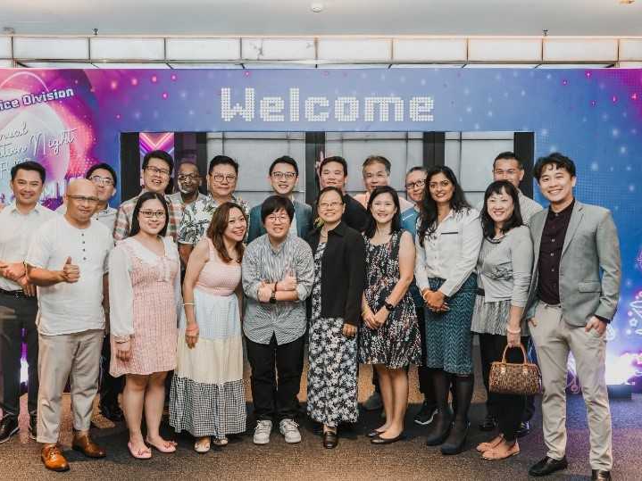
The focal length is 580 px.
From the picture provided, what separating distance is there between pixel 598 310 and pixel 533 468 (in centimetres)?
103

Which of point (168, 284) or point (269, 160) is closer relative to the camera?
point (168, 284)

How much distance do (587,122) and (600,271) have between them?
68.0 inches

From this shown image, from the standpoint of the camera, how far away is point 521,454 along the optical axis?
371 centimetres

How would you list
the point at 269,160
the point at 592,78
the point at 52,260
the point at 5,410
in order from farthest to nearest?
1. the point at 269,160
2. the point at 592,78
3. the point at 5,410
4. the point at 52,260

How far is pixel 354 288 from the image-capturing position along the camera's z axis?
3652mm

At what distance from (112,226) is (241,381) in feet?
4.94

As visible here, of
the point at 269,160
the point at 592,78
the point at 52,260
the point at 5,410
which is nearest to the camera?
the point at 52,260

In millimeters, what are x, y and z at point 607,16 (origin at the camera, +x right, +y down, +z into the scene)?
(3512, -2746, 7162)

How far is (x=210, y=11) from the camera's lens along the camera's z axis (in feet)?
22.5

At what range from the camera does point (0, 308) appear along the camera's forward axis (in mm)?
3874

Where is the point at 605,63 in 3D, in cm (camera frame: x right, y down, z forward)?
(397, -246, 814)

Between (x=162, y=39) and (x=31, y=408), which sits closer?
(x=31, y=408)

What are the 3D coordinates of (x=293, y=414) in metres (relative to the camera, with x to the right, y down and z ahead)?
(-0.19, 1.18, 3.96)

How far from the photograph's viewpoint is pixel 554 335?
10.9 ft

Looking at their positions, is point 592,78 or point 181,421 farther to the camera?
point 592,78

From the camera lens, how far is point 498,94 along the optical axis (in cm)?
487

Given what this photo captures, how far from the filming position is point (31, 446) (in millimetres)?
3785

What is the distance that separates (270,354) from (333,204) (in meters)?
1.07

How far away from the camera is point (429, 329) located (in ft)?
12.4

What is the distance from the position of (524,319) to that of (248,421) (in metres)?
2.09

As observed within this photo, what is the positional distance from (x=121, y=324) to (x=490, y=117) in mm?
3338

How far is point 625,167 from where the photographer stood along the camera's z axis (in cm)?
488
